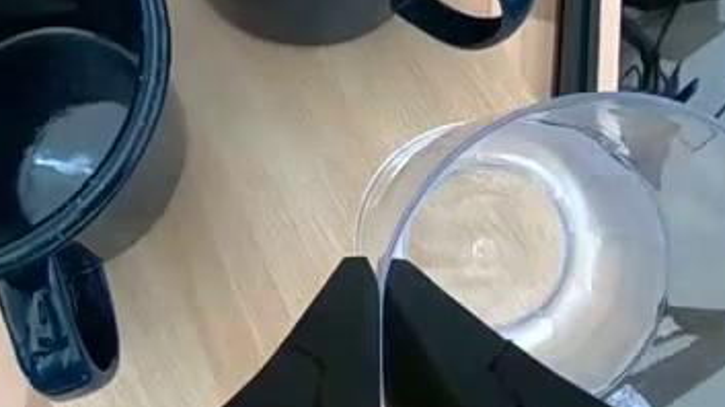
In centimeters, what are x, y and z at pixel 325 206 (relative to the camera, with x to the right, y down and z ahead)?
(-1.3, 0.1, 23.9)

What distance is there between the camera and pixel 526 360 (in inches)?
2.89

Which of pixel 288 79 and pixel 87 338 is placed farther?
pixel 288 79

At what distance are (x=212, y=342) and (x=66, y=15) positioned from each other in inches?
4.69

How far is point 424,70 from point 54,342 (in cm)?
16.0

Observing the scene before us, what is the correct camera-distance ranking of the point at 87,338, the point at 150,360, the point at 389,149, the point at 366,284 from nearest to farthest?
the point at 366,284 → the point at 87,338 → the point at 150,360 → the point at 389,149

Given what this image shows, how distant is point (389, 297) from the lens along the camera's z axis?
0.092 meters

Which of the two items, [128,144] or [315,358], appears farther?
[128,144]

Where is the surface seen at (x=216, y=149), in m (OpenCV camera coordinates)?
(-0.053, -0.020, 0.237)

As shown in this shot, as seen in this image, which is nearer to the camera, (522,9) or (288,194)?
(522,9)

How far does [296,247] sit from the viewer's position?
0.236 m

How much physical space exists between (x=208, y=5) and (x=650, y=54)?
3.771 ft

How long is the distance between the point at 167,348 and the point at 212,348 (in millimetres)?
15

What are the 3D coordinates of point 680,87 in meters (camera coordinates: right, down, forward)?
(0.621, -0.228, 1.323)

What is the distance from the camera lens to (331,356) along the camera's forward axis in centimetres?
7.2

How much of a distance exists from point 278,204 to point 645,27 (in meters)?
1.163

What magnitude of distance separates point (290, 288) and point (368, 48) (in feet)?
0.306

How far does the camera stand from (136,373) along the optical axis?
21.8 centimetres

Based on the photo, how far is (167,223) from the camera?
0.758 feet

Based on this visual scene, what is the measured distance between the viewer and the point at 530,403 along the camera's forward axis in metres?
0.064

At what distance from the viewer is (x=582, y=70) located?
394 millimetres

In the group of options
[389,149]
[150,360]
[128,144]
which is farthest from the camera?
[389,149]

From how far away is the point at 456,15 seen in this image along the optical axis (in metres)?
0.227
